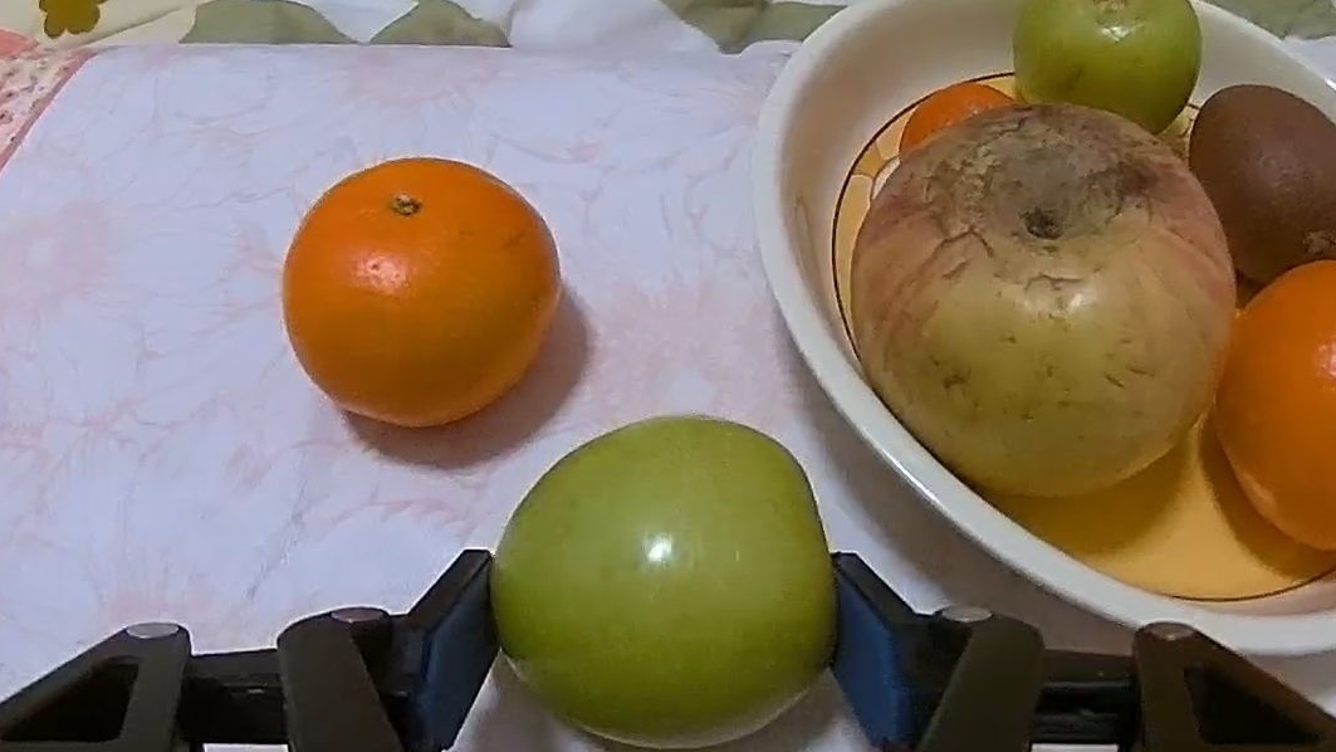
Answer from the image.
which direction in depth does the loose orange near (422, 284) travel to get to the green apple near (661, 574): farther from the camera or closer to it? Closer.
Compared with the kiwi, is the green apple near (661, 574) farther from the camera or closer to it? Closer.
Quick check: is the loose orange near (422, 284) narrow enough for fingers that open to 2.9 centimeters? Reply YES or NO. NO.
